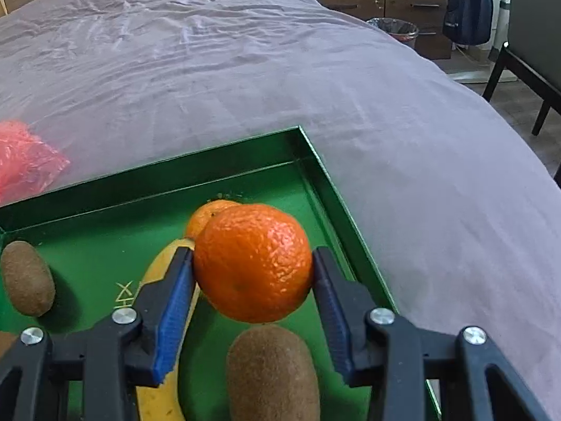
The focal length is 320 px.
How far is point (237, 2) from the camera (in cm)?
69.8
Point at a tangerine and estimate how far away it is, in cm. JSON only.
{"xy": [251, 259], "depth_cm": 10.1}
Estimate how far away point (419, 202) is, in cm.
20.5
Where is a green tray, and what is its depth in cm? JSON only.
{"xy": [100, 231], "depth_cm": 23.3}
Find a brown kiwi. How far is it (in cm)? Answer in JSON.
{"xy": [271, 378], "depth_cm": 11.7}
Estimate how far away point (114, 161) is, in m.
0.29
